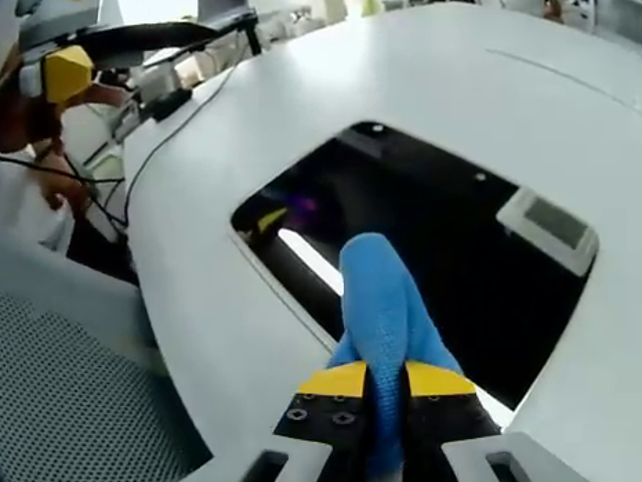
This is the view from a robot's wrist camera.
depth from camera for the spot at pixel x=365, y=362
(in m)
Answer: approx. 0.105m
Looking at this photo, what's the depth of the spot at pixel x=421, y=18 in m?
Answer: approx. 0.565m
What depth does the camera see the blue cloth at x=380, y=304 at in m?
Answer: approx. 0.117m
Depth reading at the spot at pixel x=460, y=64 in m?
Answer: approx. 0.325m
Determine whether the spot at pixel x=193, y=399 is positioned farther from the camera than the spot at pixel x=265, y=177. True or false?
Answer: false
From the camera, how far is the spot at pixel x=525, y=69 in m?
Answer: approx. 0.291m
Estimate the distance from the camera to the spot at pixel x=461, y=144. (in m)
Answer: approx. 0.214m
